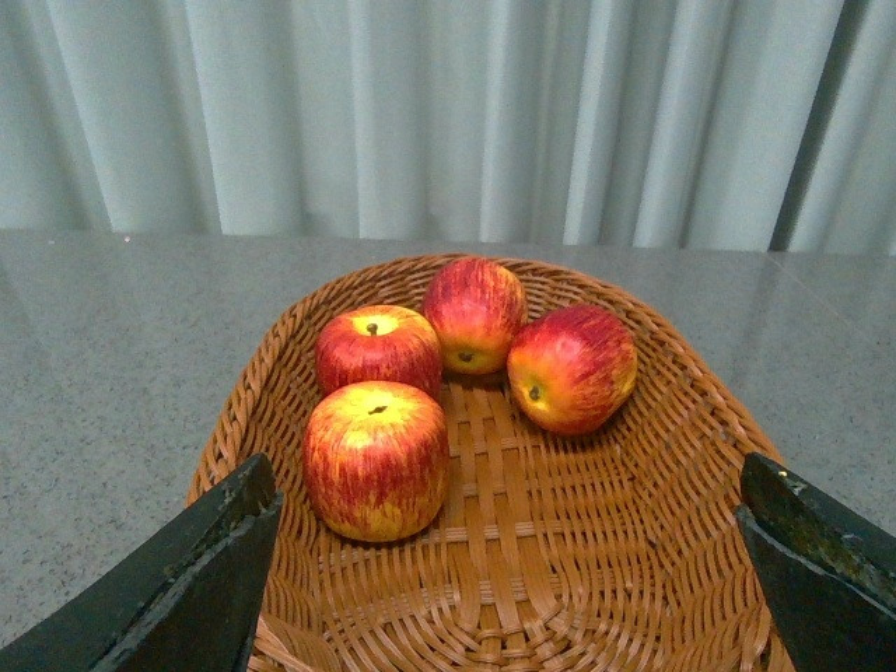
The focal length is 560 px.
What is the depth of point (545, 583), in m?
0.242
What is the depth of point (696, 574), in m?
0.229
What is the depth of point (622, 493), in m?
0.290
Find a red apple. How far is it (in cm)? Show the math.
Location: (473, 300)
Edge pixels: (445, 368), (496, 262)
Span in the image = sqrt((496 - 445)^2 + (368 - 262)^2) = 118 px
Real span ≈ 7.6 cm
Distance from the camera = focal length * real span / span in the image = 560 * 7.6 / 118 = 36.1 cm
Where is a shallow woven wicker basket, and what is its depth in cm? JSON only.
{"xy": [590, 552], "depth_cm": 25.6}
